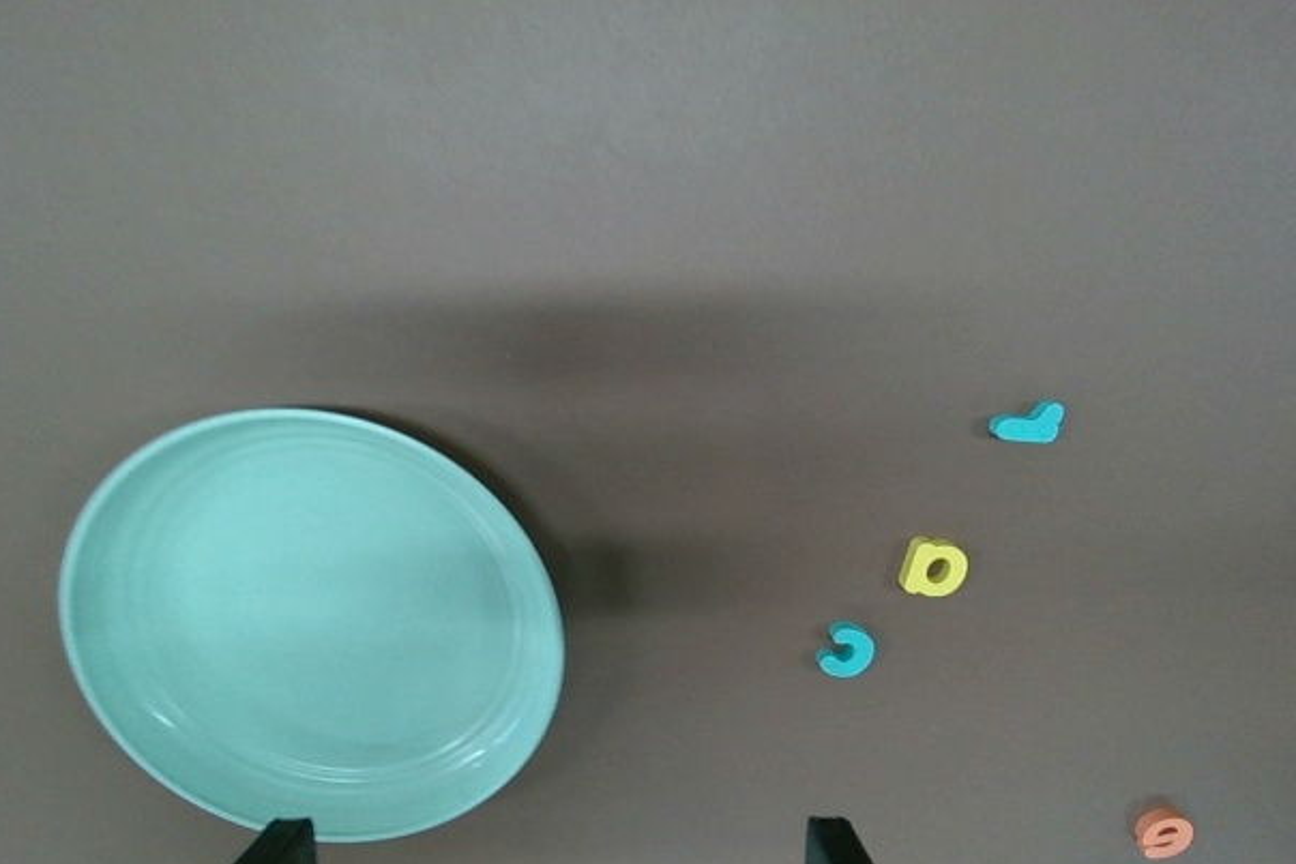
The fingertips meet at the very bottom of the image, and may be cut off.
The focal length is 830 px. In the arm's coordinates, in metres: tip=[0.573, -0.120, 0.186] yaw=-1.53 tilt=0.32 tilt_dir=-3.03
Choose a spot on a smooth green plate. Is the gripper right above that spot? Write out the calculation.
Smooth green plate: pixel (312, 620)
Where the gripper would land: (576, 492)
Offset right in the image: about -0.114 m
Offset up in the image: about -0.052 m
Image right, in the arm's axes = (cos(yaw), sin(yaw)) = (cos(-1.53), sin(-1.53)) = (0.041, -0.999)
Image up, in the arm's axes = (-sin(yaw), cos(yaw)) = (0.999, 0.041)
Move = offset right * image right + offset up * image up = -0.114 * (0.041, -0.999) + (-0.052) * (0.999, 0.041) = (-0.057, 0.112) m
Target = tip + move = (0.573, -0.120) + (-0.057, 0.112) = (0.516, -0.008) m
Length of the move = sqrt((-0.057)^2 + 0.112^2) = 0.126 m
Lined up (within 0.02 m)? 0.126 >= 0.02, so no
